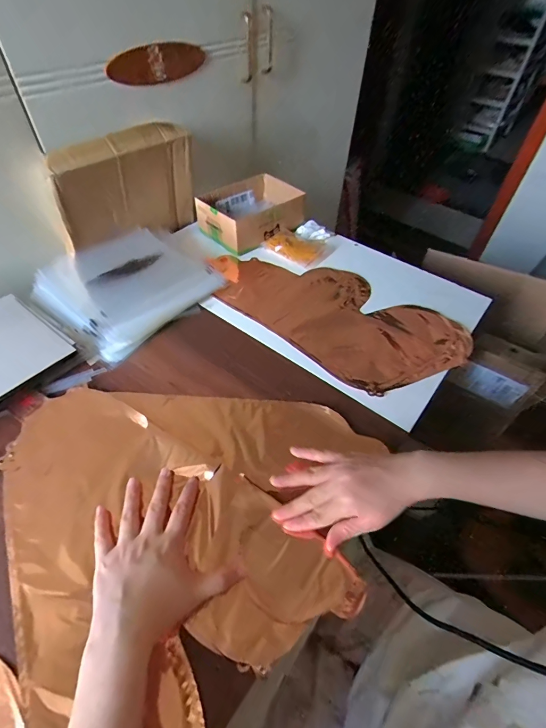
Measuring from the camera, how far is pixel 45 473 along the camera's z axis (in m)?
0.400

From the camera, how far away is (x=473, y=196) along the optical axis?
695mm

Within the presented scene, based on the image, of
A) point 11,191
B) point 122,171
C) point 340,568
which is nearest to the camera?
point 340,568

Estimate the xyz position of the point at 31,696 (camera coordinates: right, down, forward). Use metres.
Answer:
(-0.191, 0.262, 0.283)

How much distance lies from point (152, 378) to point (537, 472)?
1.525 ft

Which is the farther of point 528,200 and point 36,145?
point 528,200

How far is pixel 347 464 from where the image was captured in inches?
14.72

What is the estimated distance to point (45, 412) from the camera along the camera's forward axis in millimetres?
442

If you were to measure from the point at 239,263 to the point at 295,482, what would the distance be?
0.443 m

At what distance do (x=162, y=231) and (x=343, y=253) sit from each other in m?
0.355

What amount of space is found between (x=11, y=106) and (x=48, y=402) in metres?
0.398

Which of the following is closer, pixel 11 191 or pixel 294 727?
pixel 294 727

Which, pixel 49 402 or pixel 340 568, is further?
pixel 49 402

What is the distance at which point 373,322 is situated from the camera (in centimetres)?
57.1

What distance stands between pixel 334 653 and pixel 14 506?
45.3 centimetres

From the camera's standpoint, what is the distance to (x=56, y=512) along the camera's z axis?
0.376 m

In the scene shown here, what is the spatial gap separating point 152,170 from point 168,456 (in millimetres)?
486

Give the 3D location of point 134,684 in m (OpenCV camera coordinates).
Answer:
(-0.101, 0.233, 0.261)

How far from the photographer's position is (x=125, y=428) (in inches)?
17.18

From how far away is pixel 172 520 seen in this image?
357mm

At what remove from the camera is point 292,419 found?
45.2cm

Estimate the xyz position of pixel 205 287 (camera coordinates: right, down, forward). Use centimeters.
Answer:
(-11.3, -12.8, 60.2)

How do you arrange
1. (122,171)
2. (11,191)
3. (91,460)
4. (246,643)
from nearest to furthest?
(246,643) → (91,460) → (11,191) → (122,171)
